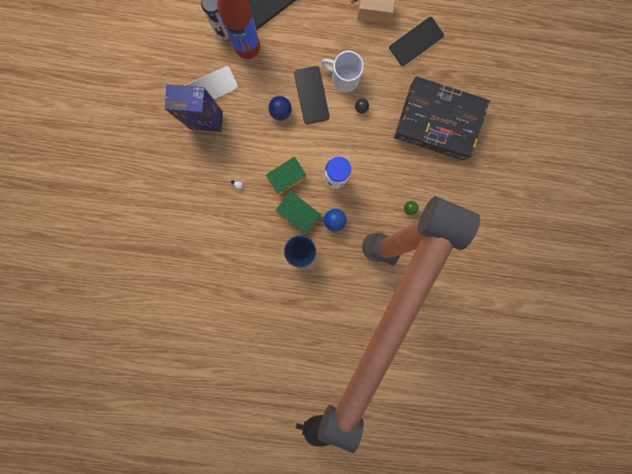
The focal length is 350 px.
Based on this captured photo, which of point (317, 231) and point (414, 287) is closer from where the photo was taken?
point (414, 287)

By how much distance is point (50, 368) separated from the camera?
1.042m

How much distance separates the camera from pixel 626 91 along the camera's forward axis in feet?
3.394

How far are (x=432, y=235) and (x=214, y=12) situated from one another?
2.617 ft

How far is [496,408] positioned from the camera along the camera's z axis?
1056 mm

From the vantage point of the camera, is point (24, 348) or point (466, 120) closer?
point (466, 120)

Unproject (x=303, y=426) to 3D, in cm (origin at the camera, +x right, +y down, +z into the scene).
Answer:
(-3.0, 46.3, 85.7)

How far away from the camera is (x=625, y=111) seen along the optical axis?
1.036m

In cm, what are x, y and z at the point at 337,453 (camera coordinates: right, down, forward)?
(6.5, 65.1, 105.5)

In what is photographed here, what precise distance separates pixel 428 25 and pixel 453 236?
79.1cm

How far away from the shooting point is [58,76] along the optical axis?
1.020 m

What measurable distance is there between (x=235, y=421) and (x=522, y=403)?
868mm

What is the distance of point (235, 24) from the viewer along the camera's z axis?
84.7 centimetres

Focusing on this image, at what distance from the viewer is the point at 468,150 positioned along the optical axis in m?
0.978

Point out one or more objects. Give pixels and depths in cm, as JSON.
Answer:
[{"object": "ball", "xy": [335, 220], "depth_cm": 97.0}, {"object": "cup", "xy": [299, 251], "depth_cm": 103.5}, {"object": "sponge", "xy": [298, 212], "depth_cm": 100.5}]

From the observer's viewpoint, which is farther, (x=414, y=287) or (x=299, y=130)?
(x=299, y=130)

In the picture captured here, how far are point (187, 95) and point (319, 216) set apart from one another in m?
0.455

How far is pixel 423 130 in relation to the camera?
38.42 inches
